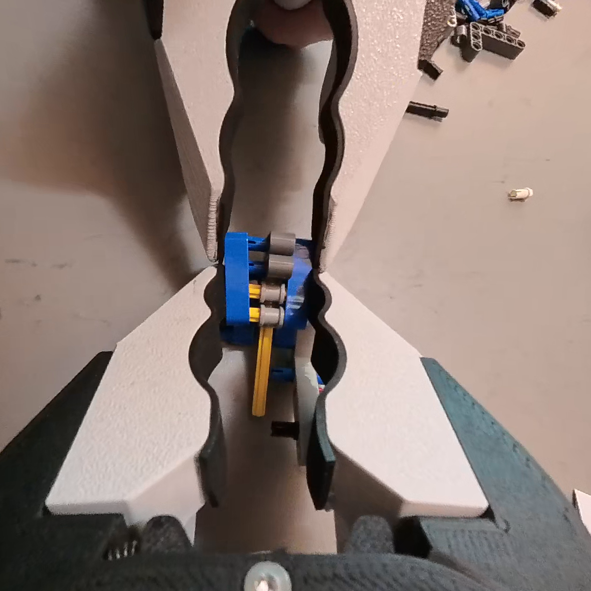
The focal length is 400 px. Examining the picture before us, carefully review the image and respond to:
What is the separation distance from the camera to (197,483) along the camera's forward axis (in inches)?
2.73

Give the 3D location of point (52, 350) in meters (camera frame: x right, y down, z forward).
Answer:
(-0.084, 0.019, 0.132)

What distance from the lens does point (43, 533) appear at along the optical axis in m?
0.055

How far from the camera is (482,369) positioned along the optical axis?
0.184m

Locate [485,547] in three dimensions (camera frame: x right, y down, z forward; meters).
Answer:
(0.027, 0.036, 0.059)

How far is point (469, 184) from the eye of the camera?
22.0 centimetres

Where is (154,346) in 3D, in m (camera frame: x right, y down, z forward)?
(-0.034, 0.012, 0.092)

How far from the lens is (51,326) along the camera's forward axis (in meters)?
0.134

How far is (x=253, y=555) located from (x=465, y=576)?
2.7cm

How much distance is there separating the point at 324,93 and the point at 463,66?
0.426 ft

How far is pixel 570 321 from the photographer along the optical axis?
209 millimetres

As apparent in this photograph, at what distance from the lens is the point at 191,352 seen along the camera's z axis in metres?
0.091

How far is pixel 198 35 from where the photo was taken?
0.112m

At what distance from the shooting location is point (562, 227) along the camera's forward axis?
0.231 m
